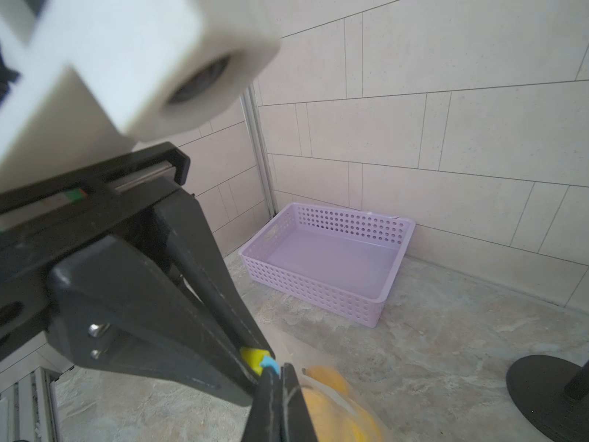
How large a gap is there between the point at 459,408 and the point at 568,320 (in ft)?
0.830

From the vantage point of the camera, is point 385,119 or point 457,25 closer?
point 457,25

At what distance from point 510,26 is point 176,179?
0.480 metres

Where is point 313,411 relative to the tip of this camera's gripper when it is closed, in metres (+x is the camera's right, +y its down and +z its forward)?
(0.027, 0.150, 0.186)

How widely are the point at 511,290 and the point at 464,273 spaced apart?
7.7 cm

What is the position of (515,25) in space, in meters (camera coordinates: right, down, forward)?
(0.291, -0.240, 0.367)

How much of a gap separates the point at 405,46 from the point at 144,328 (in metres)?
0.538

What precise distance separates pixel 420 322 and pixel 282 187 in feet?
1.746

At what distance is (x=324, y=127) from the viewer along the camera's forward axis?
0.622 metres

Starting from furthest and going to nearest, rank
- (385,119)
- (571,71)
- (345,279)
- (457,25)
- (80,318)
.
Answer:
(345,279) → (385,119) → (457,25) → (571,71) → (80,318)

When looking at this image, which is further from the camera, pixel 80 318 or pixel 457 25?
pixel 457 25

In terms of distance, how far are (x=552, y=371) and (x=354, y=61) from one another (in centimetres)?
56.6

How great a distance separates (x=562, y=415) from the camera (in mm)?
326

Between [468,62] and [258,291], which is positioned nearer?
[468,62]

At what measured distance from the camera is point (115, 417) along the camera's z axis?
400 mm

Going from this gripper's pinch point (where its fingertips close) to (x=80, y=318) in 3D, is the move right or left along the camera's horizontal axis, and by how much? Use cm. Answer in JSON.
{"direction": "left", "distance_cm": 6.7}

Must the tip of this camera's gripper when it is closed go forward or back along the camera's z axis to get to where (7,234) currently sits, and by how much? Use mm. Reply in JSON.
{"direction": "back", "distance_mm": 28}

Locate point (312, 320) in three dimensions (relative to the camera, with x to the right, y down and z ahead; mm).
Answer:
(35, 193, 506)

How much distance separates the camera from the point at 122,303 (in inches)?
2.99

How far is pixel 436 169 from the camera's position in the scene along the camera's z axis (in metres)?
0.504

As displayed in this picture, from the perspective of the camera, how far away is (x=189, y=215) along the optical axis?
10.6 centimetres

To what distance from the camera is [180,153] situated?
127 mm

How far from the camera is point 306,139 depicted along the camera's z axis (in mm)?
675

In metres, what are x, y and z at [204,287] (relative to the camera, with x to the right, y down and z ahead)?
(-0.038, 0.026, 0.100)

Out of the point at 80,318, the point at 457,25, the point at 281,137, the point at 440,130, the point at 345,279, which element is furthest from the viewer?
the point at 281,137

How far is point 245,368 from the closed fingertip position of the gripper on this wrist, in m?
0.013

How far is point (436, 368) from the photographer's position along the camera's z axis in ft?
1.316
